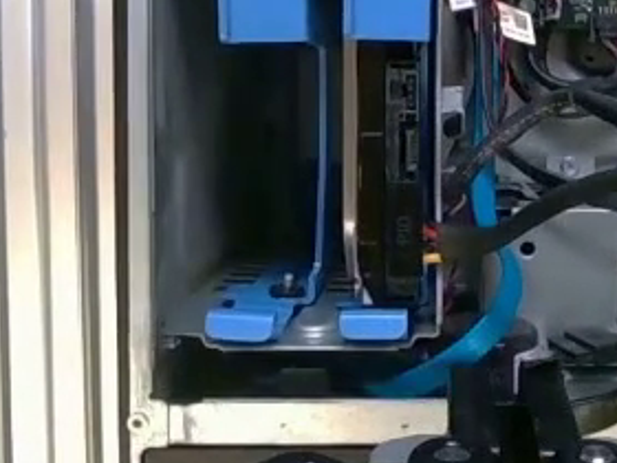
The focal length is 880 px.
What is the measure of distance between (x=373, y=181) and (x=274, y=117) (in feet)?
0.42

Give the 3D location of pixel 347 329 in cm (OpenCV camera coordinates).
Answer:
(1.0, 2.3, 21.5)

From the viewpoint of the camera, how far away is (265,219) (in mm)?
336

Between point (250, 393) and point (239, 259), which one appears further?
point (239, 259)

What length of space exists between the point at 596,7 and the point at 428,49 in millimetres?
147

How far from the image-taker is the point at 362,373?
0.723ft

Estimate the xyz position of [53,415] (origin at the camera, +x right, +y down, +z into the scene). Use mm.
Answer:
(-106, 77, 398)

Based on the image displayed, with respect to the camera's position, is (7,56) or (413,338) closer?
(413,338)

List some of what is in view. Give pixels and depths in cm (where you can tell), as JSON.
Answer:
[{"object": "disk", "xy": [391, 157], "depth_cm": 21.8}, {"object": "blue wire", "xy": [510, 281]}]

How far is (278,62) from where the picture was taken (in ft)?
1.12

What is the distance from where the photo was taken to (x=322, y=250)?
258 millimetres

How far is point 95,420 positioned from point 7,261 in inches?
3.03

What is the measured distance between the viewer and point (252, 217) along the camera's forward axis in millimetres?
323

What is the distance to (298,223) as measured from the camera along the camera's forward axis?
1.130 ft

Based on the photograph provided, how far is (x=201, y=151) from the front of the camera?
0.27 m

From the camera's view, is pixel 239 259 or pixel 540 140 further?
pixel 540 140

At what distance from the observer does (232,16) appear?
213mm
